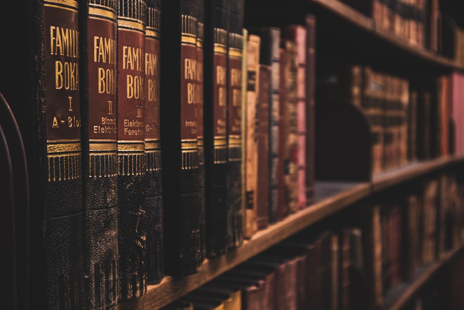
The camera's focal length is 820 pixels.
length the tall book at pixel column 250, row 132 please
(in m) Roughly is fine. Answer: 0.20m
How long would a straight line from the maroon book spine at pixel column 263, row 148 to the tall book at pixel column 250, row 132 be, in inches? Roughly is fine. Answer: 2in
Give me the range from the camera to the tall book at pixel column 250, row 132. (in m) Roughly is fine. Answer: 0.82m
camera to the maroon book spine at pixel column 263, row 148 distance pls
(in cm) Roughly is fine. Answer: 86cm
